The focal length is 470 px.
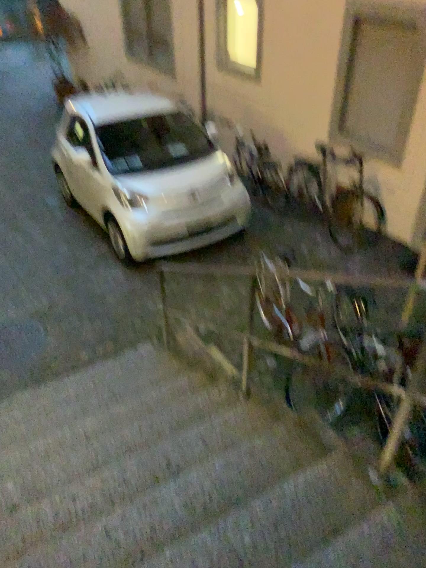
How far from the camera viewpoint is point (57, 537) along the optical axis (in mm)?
2000

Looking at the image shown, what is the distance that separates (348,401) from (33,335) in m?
3.04

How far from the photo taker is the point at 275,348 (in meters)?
4.28

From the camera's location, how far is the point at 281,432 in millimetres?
2395

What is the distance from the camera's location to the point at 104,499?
2.17 metres

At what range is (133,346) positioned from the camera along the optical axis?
4.42 m

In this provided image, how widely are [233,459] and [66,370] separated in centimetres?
247

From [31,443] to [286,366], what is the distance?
2.11 m

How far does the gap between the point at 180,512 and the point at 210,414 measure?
2.85 feet

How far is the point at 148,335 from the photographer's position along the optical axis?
455 cm

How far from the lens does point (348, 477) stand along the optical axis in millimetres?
1829

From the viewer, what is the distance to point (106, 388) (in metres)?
3.64

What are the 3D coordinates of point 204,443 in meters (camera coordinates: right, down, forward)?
(-0.04, 0.87, 2.45)

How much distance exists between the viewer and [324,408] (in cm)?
364

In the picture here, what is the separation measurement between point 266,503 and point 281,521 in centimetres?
9

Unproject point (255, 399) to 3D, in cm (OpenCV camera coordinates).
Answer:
(34, 96, 369)

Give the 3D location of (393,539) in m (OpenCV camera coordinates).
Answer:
(0.58, 0.84, 1.50)
